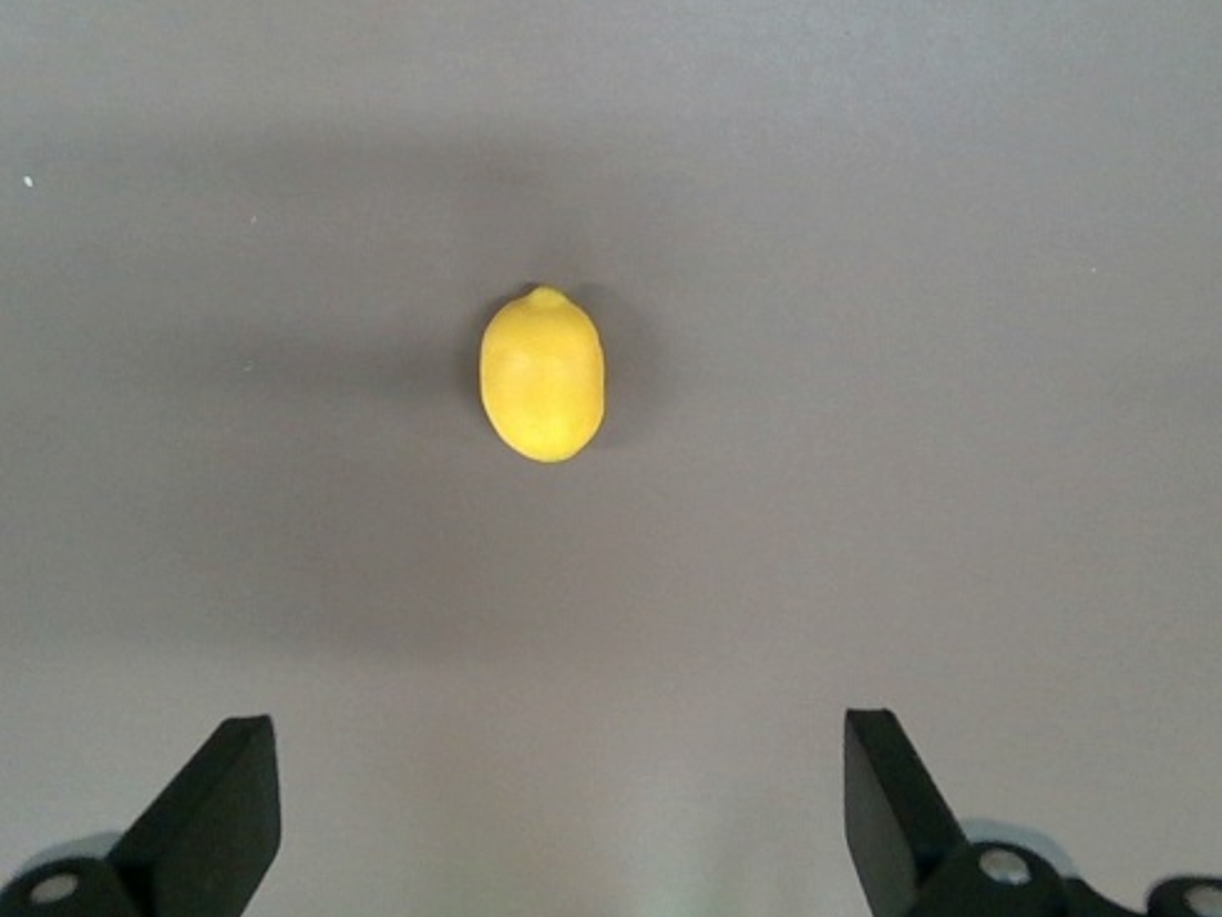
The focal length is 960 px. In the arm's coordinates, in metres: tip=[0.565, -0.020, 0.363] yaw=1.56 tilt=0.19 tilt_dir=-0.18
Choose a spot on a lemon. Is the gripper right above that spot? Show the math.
Lemon: pixel (545, 393)
Going straight down, the gripper lands at: (618, 289)
Offset right in the image: about -0.034 m
Offset up in the image: about -0.039 m
Image right, in the arm's axes = (cos(yaw), sin(yaw)) = (cos(1.56), sin(1.56)) = (0.011, 1.000)
Image up, in the arm's axes = (-sin(yaw), cos(yaw)) = (-1.000, 0.011)
Move = offset right * image right + offset up * image up = -0.034 * (0.011, 1.000) + (-0.039) * (-1.000, 0.011) = (0.039, -0.034) m
Target = tip + move = (0.565, -0.020) + (0.039, -0.034) = (0.604, -0.054) m
Length of the move = sqrt(0.039^2 + (-0.034)^2) = 0.052 m
Lined up (within 0.02 m)? 0.052 >= 0.02, so no
